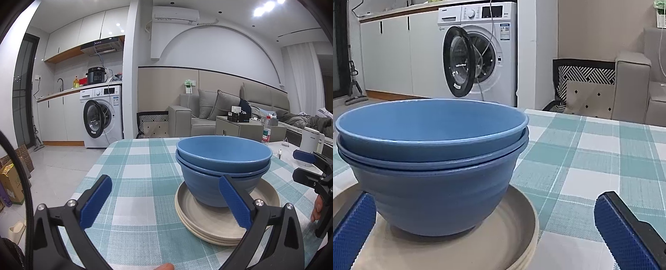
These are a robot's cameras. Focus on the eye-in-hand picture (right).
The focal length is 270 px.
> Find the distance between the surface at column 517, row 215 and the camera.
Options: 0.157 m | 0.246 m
0.246 m
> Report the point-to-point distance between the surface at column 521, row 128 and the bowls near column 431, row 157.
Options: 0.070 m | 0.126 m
0.070 m
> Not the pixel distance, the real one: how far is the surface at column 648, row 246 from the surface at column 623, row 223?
0.015 m
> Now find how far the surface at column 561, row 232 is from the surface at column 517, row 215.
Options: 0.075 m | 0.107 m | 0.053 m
0.053 m
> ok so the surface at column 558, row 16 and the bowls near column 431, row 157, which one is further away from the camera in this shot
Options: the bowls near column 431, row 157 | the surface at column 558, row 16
the surface at column 558, row 16
